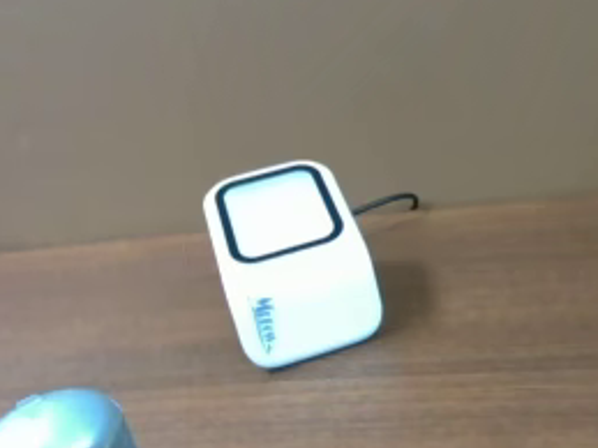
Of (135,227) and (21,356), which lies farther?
(135,227)

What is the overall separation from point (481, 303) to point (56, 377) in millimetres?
283

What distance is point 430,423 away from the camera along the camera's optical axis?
0.383 meters

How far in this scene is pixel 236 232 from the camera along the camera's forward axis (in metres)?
0.495

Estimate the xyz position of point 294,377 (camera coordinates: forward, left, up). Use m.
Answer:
(0.454, 0.001, -0.092)

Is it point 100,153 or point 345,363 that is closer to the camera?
point 345,363

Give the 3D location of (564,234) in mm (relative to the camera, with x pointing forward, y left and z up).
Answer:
(532, -197, -8)

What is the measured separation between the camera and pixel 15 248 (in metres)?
0.764

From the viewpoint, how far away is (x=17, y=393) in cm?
51.8

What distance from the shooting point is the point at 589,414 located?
35.7cm

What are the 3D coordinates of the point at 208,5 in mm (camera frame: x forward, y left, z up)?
(604, 66, 168)

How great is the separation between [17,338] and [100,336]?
7.1cm

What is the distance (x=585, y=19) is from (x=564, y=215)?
0.148 metres

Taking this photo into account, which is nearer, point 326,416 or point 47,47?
point 326,416

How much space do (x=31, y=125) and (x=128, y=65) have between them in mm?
113

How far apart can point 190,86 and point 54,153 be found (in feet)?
0.490

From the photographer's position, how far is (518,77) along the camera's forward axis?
558mm

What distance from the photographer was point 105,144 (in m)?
0.685

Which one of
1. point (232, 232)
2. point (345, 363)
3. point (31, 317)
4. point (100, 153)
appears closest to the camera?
point (345, 363)

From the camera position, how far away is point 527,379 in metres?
0.394

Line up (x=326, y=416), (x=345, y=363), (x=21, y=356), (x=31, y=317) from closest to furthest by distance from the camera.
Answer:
(x=326, y=416) < (x=345, y=363) < (x=21, y=356) < (x=31, y=317)

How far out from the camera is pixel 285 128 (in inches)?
24.89

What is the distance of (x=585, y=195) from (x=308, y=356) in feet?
0.892
